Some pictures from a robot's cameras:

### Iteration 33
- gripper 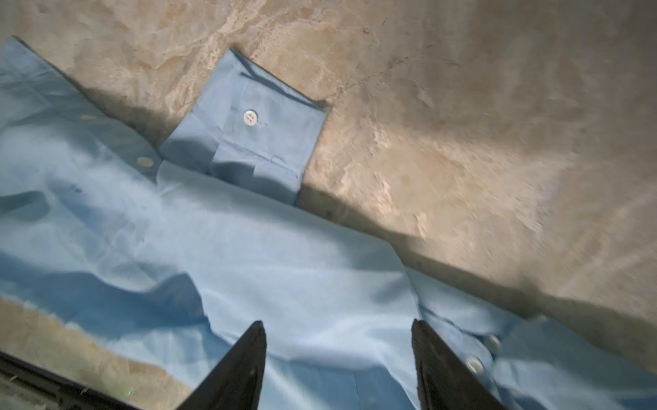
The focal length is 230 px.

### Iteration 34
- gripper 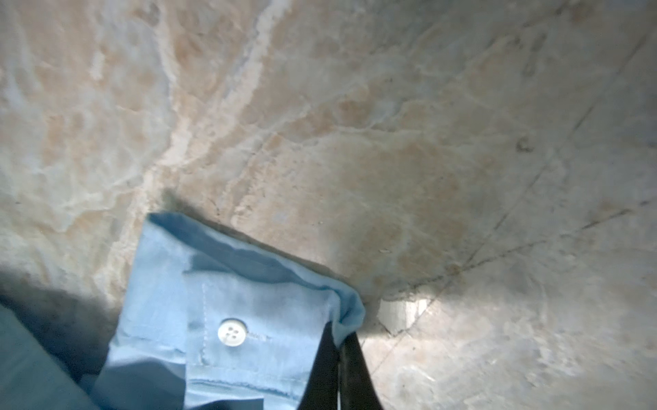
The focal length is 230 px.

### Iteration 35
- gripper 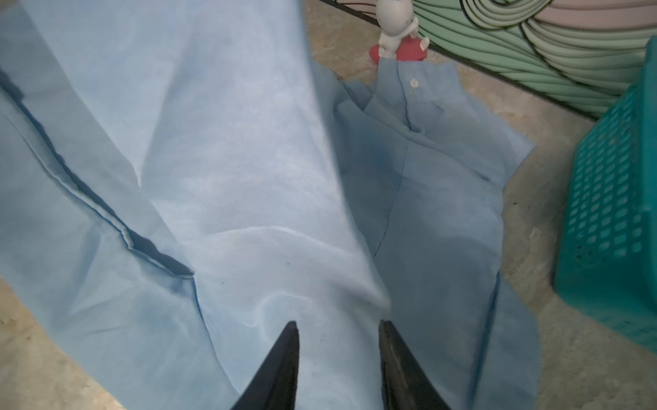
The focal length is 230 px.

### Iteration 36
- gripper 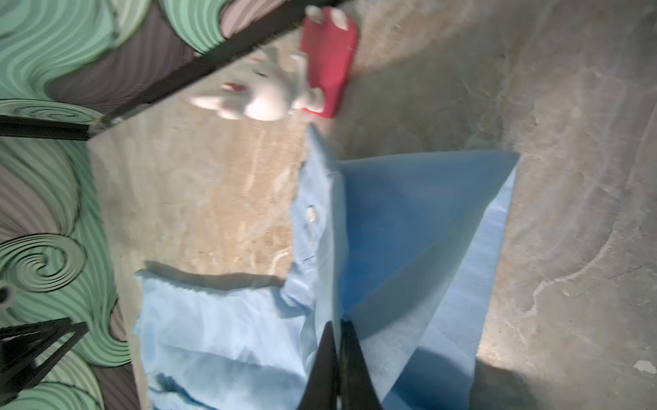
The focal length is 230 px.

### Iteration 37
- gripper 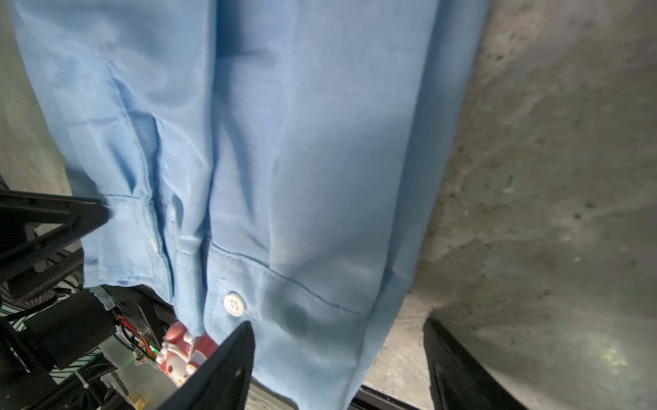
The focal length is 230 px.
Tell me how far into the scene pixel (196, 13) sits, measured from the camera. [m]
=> 0.071 m.
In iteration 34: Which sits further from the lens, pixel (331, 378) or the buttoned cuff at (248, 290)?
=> The buttoned cuff at (248, 290).
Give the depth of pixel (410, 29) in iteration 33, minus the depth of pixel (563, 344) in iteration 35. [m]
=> -0.039 m.
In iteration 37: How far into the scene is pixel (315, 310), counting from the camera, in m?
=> 0.091 m.
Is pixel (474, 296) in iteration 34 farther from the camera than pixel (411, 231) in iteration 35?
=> No.
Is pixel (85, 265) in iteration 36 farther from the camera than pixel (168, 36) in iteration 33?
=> Yes.
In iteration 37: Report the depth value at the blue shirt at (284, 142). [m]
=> 0.073 m.
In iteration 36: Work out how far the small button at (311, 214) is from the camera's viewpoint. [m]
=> 0.215 m.
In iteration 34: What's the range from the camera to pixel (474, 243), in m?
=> 0.078 m.
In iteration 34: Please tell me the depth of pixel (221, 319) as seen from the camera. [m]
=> 0.094 m.
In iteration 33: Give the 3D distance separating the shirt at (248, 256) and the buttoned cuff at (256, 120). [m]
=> 0.107 m.
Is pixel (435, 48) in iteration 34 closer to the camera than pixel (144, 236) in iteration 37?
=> Yes.
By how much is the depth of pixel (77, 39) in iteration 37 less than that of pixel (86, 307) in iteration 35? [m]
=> 0.097 m.
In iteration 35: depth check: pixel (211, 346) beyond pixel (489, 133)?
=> No.
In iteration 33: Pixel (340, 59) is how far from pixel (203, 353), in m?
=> 0.264 m.
